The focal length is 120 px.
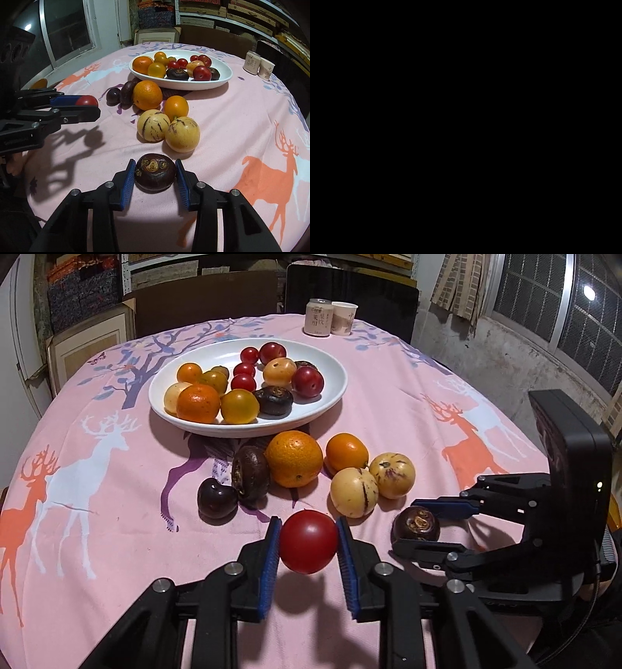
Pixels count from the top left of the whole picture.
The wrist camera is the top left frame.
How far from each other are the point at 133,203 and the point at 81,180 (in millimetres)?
71

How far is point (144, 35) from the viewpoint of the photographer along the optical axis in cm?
117.5

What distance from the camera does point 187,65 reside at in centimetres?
23.6

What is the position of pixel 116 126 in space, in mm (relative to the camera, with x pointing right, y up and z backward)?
(-58, 8, -171)

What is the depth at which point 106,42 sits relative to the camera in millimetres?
1067

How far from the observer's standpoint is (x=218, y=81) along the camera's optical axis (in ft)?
0.566

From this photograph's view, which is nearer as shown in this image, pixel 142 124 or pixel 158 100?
pixel 142 124

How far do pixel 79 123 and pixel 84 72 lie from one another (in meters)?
0.284

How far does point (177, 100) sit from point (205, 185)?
4.44 inches

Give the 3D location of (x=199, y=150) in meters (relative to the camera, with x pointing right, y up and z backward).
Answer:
(0.052, -0.022, -0.137)

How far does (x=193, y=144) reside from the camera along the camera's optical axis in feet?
0.387

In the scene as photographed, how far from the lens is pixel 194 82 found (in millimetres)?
170

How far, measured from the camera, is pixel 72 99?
0.115 m

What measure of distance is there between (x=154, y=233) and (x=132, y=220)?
2.4 cm

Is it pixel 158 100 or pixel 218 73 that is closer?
pixel 158 100

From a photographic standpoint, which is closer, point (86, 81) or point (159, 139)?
point (159, 139)

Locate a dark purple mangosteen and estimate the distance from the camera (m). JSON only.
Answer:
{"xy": [155, 176], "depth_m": 0.101}

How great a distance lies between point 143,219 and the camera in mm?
91
